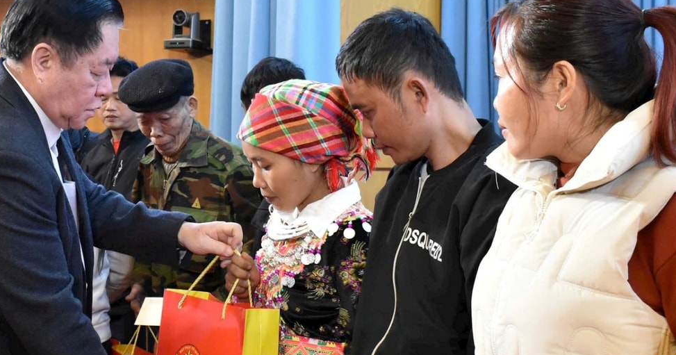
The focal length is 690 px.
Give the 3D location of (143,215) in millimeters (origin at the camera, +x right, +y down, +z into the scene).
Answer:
(-552, 108, 1941)

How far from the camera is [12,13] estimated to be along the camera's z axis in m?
1.51

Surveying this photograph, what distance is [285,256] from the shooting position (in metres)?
1.77

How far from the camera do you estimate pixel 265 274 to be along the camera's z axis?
182 centimetres

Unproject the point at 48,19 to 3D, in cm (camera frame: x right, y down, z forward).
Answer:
(-63, -35, 149)

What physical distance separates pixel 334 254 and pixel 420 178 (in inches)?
12.7

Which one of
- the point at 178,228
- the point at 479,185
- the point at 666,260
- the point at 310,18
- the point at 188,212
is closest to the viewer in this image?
the point at 666,260

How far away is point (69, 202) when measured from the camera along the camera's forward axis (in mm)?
1597

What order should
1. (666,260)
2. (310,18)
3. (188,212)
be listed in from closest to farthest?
(666,260) < (188,212) < (310,18)

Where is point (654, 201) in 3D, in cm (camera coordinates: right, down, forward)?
(43, 3, 95)

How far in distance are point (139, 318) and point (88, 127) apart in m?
2.42

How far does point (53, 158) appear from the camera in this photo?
156cm

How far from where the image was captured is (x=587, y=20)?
1.06m

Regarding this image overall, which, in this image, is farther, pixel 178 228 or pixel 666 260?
pixel 178 228

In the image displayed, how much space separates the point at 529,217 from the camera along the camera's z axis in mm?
1106

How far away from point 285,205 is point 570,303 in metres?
0.98

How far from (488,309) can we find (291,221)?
79cm

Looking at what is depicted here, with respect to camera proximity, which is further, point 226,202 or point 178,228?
point 226,202

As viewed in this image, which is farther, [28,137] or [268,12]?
[268,12]

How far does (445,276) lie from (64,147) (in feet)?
3.23

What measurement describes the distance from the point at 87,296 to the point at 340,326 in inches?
23.7

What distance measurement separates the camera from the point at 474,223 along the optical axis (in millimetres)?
1285

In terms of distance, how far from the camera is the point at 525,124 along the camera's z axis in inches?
44.6
